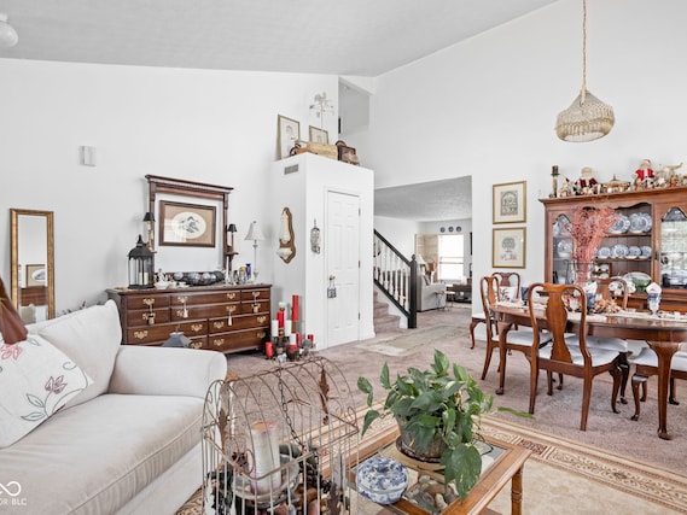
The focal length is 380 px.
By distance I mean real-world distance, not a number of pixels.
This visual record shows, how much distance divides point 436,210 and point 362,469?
823cm

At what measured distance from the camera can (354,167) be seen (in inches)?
205

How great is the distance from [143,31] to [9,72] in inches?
46.4

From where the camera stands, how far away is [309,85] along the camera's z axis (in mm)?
5463

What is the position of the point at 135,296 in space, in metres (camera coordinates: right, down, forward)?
(-1.91, 0.36, 3.57)

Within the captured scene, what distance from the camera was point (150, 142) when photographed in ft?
13.5

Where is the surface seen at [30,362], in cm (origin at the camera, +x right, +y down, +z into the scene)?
(-124, 42, 155)

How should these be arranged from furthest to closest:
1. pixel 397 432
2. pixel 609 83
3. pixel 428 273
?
pixel 428 273 → pixel 609 83 → pixel 397 432

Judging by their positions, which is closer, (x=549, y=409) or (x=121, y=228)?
(x=549, y=409)

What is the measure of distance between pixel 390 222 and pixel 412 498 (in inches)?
381

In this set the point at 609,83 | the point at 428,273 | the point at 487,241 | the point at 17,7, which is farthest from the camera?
the point at 428,273

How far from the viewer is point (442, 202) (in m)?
7.73

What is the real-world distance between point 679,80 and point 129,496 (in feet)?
18.2

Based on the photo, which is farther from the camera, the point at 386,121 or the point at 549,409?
the point at 386,121

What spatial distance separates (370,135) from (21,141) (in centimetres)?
475

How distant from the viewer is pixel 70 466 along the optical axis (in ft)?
4.14

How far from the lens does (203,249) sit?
450 cm

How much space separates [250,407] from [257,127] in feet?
11.6

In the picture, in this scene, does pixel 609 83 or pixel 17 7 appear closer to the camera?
pixel 17 7

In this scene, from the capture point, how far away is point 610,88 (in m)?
4.18

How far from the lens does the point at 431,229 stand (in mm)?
11660

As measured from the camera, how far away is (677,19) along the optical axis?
3777 millimetres

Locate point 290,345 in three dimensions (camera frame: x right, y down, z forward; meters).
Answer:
(-0.60, 1.00, 4.32)
